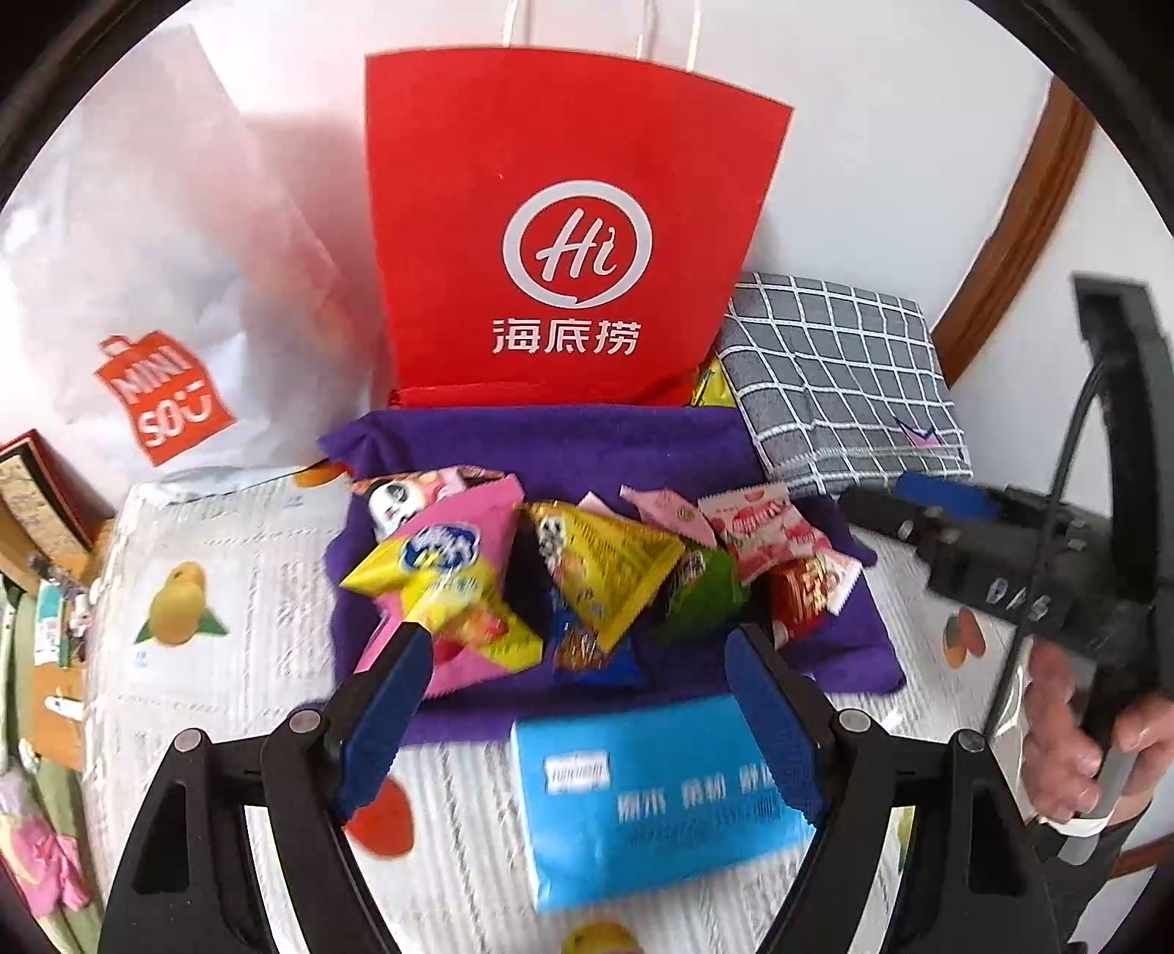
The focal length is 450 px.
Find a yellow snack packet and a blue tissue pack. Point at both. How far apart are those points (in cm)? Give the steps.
Yellow snack packet: pixel (609, 564), depth ≈ 22.5 cm
Blue tissue pack: pixel (642, 800), depth ≈ 15.7 cm
Offset across the image ≈ 9.3 cm
Depth offset = 22.5 - 15.7 = 6.8 cm
Straight-line distance = √(offset across the image² + depth offset²) = √(9.3² + 6.8²) = 11.5 cm
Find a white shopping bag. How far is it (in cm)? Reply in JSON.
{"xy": [242, 379], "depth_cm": 19.6}
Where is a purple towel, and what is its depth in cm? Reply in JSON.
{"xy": [564, 452], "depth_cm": 32.3}
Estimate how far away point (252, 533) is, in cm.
25.7
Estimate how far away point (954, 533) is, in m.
0.103
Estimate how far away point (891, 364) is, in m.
0.391
